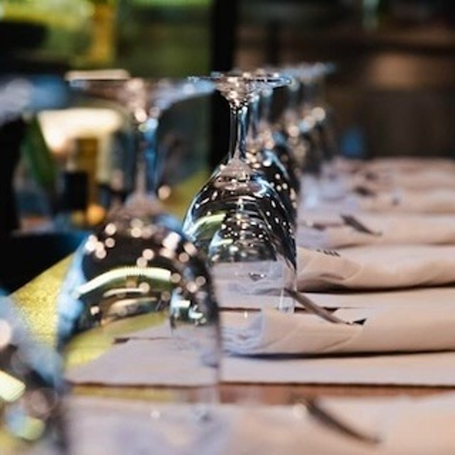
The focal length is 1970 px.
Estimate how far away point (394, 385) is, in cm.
125.7
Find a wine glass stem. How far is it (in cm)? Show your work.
Pixel: (146, 157)
Opposite edges: (147, 119), (147, 193)
Span in the image = 193 - 119 = 74 px
Physical span: about 5.0 cm
Depth = focal length * physical span / span in the image = 1970 * 5.0 / 74 = 133.1 cm
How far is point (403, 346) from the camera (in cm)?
134.9
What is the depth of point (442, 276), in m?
1.632
